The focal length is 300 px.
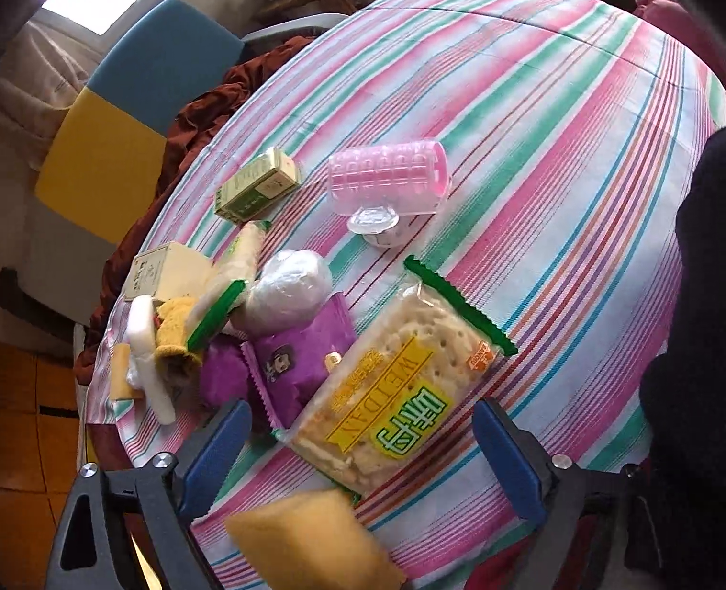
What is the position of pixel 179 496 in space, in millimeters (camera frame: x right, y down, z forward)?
(-49, 53, 53)

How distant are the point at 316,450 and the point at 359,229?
4.31 inches

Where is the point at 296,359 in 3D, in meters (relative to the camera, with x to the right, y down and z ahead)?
(-0.032, 0.031, 0.138)

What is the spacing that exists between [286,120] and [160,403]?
295 mm

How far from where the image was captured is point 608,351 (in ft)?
0.320

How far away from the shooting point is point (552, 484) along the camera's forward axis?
0.056m

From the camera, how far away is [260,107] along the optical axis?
1.007ft

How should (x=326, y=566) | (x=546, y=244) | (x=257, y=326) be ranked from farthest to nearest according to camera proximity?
1. (x=257, y=326)
2. (x=546, y=244)
3. (x=326, y=566)

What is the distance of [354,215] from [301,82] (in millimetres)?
261

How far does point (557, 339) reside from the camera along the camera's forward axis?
0.111m

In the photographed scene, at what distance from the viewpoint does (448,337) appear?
4.36 inches

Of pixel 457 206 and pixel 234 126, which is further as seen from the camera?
pixel 234 126

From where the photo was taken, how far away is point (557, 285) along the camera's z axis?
0.118 m

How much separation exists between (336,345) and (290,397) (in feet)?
0.114

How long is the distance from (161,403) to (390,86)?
0.329 metres

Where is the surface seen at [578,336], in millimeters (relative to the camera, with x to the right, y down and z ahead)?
(98, 17, 107)

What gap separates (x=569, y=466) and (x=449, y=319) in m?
0.071

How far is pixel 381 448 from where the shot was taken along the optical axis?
0.111m

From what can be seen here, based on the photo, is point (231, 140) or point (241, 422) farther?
point (231, 140)

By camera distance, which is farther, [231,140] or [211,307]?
[231,140]

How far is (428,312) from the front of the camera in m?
0.113

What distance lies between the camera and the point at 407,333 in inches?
4.47

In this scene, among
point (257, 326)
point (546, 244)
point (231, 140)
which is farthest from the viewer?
point (231, 140)
